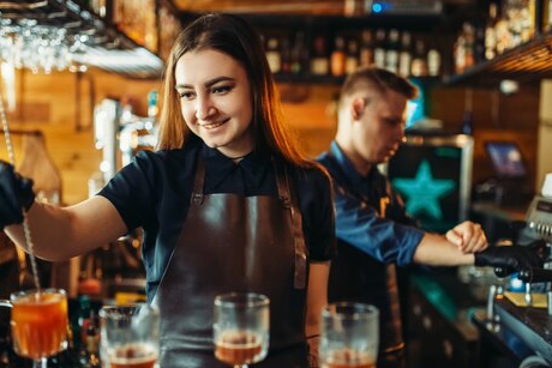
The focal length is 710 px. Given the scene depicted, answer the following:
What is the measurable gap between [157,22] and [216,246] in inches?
128

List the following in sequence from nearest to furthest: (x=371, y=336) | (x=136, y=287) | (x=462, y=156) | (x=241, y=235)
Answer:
1. (x=371, y=336)
2. (x=241, y=235)
3. (x=136, y=287)
4. (x=462, y=156)

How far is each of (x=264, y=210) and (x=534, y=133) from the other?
14.7ft

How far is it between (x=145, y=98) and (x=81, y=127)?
55cm

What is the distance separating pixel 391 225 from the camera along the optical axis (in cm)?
240

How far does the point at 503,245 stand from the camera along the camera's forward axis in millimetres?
2246

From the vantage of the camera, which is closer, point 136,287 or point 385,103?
point 385,103

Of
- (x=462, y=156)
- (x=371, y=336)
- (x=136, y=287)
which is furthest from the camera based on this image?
(x=462, y=156)

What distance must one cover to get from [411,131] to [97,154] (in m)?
2.42

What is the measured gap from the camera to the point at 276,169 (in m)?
1.79

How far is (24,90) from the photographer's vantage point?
5575 millimetres

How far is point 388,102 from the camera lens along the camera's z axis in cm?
271

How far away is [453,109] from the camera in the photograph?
5.69 m

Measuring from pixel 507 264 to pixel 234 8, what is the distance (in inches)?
159

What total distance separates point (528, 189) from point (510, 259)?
11.2 feet

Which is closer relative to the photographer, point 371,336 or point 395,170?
point 371,336

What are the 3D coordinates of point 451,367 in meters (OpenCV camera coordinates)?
(0.85, 0.89, 3.40)

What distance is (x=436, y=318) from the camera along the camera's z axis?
372 centimetres

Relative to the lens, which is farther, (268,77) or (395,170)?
(395,170)

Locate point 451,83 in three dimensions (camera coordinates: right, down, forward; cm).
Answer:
(130, -75, 527)

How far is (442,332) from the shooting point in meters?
3.57

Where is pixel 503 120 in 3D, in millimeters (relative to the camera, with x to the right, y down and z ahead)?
(1819, -508, 5671)

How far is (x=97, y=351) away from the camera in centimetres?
248
